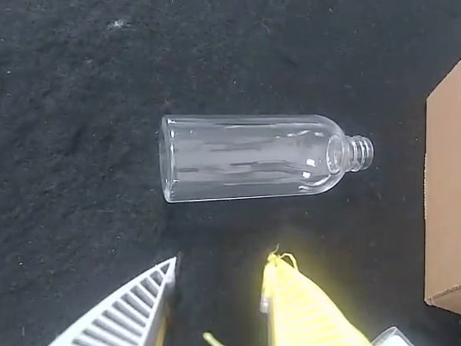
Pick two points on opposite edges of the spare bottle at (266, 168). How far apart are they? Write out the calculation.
Actual size: about 4.5 cm
Endpoints: (266, 115), (266, 197)
Size in pixels = 197 - 115 = 82 px
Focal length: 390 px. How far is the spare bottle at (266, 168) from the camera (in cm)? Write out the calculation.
Distance = focal length * actual size / size in pixels = 390 * 4.5 / 82 = 21.4 cm
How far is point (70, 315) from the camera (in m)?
0.18
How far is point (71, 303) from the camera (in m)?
0.18
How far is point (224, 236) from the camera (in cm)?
20.7
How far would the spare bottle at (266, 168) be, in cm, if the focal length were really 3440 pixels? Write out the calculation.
Distance = focal length * actual size / size in pixels = 3440 * 4.5 / 82 = 188.8 cm
